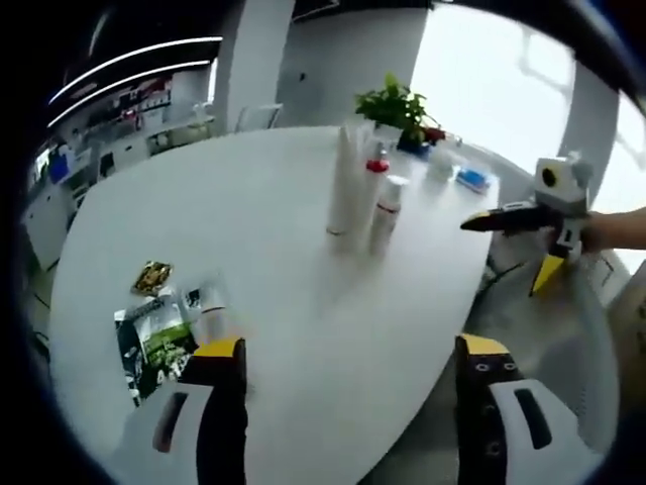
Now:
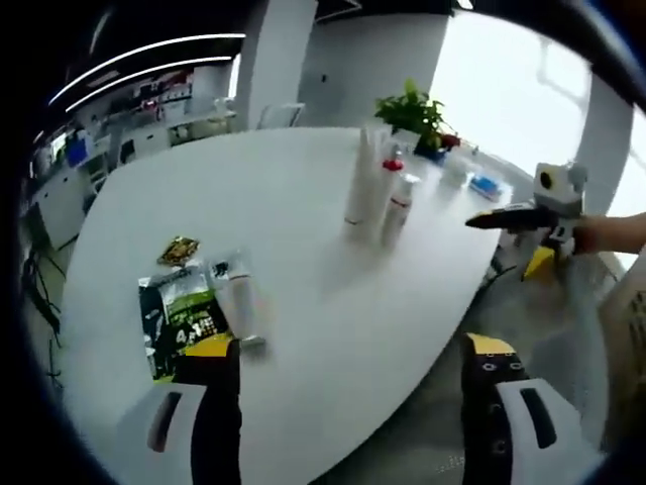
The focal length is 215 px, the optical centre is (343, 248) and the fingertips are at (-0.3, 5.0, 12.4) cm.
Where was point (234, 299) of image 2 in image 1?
[208, 335]
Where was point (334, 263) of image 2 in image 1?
[318, 280]
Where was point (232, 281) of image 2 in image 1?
[205, 314]
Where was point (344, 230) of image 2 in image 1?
[327, 242]
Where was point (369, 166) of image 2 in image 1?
[352, 167]
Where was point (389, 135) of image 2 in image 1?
[371, 133]
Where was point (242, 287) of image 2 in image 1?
[215, 321]
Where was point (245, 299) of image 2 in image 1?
[218, 335]
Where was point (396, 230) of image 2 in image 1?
[385, 238]
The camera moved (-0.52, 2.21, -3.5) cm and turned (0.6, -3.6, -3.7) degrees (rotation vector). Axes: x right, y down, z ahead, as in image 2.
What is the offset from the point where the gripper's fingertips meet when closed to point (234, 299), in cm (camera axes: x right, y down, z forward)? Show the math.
In image 1: (208, 335)
Lens distortion: too large to triangulate
Depth by eye ≈ 20.5 cm
Right of the camera ≈ -11.8 cm
Down from the camera ≈ 5.5 cm
From the fingertips = (right, down, depth) − fingertips = (-11.8, 5.5, 20.5) − (-0.3, 5.0, 12.4) = (-11.5, 0.5, 8.1) cm
Between the fingers? no
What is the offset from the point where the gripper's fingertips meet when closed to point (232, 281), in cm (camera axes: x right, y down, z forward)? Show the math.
In image 1: (205, 314)
Lens distortion: too large to triangulate
Depth by eye ≈ 21.8 cm
Right of the camera ≈ -12.6 cm
Down from the camera ≈ 3.7 cm
From the fingertips = (right, down, depth) − fingertips = (-12.6, 3.7, 21.8) − (-0.3, 5.0, 12.4) = (-12.3, -1.3, 9.4) cm
Between the fingers? no
